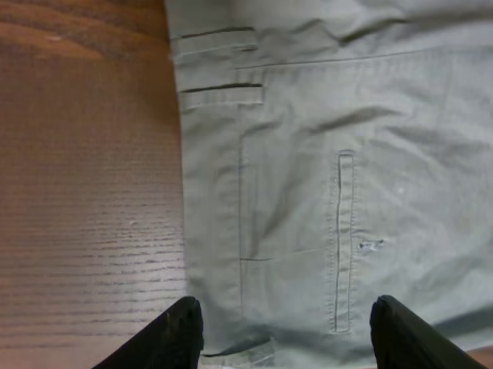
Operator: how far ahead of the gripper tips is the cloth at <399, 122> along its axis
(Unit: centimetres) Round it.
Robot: Something like 18 centimetres.
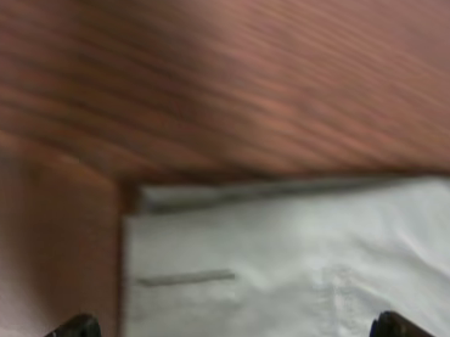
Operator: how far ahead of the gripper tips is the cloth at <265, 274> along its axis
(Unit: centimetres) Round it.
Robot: Something like 10 centimetres.
